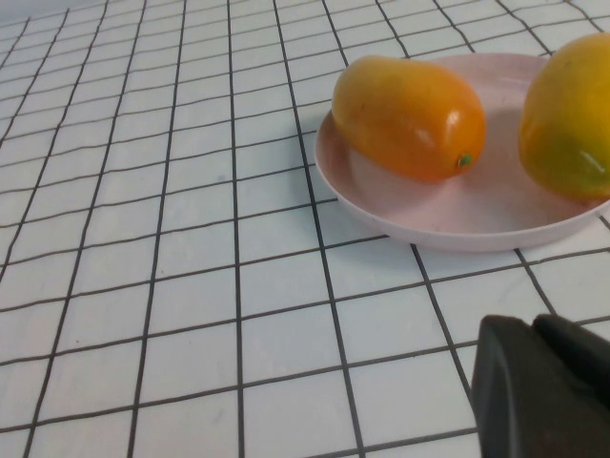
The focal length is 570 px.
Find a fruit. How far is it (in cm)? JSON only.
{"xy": [410, 114], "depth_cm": 29.6}
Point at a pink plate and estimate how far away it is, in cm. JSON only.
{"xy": [490, 209], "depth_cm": 30.6}
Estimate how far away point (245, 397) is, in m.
0.250
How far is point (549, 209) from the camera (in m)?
0.296
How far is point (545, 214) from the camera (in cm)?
29.4
